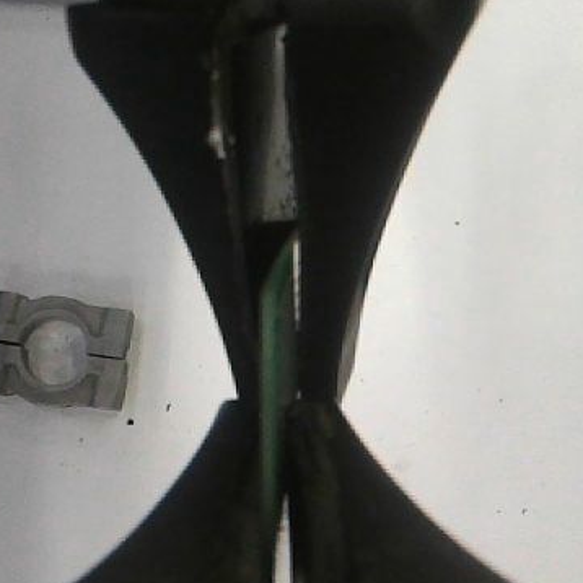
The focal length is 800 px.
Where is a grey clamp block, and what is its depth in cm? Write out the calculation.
Position in the image: (56, 349)
Endpoints: (49, 405), (63, 296)
Apparent span = sqrt((63 - 49)^2 + (405 - 296)^2) = 110 px
Real span ≈ 4.0 cm
Distance = focal length * real span / apparent span = 800 * 4.0 / 110 = 29.1 cm
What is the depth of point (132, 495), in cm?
29.6
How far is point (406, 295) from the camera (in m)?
0.319
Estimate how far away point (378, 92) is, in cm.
9.9
